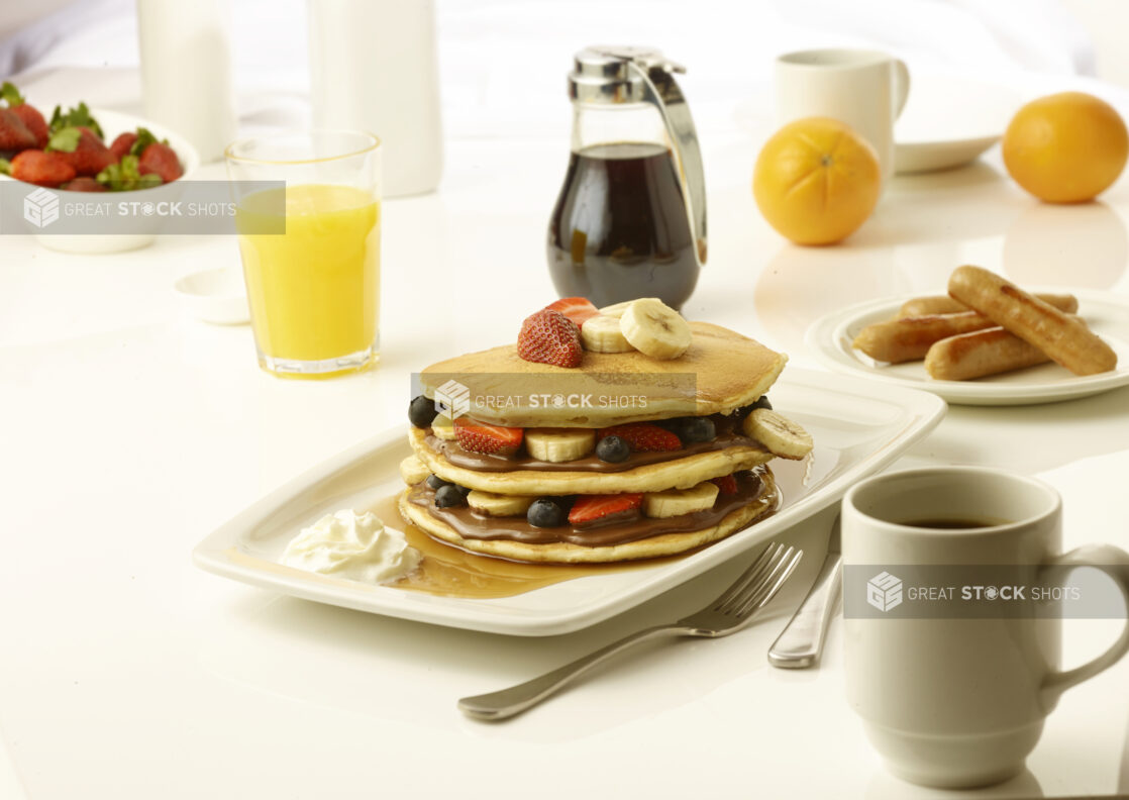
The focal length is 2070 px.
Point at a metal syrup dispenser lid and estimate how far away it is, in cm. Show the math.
Pixel: (656, 91)
Endpoints: (602, 45), (704, 263)
Size in pixels = √((704 − 602)² + (263 − 45)²) = 241 px
Physical size ≈ 12.7 cm
Depth = focal length × physical size ÷ size in pixels = 2070 × 12.7 ÷ 241 = 109.1 cm
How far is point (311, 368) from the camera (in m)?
1.105
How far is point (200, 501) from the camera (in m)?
0.949
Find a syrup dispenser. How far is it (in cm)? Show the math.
Pixel: (629, 182)
Endpoints: (629, 48), (629, 297)
Size in pixels = 297 − 48 = 249 px
Physical size ≈ 13.4 cm
Depth = focal length × physical size ÷ size in pixels = 2070 × 13.4 ÷ 249 = 111.4 cm
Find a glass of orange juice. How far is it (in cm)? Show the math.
Pixel: (311, 247)
Endpoints: (302, 132), (319, 377)
Size in pixels = √((319 − 302)² + (377 − 132)²) = 246 px
Physical size ≈ 12.9 cm
Depth = focal length × physical size ÷ size in pixels = 2070 × 12.9 ÷ 246 = 108.5 cm
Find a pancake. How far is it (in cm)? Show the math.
Pixel: (602, 551)
Endpoints: (405, 520), (778, 506)
Size in pixels = √((778 − 405)² + (520 − 506)²) = 373 px
Physical size ≈ 15.2 cm
Depth = focal length × physical size ÷ size in pixels = 2070 × 15.2 ÷ 373 = 84.4 cm
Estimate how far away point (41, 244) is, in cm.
138.4
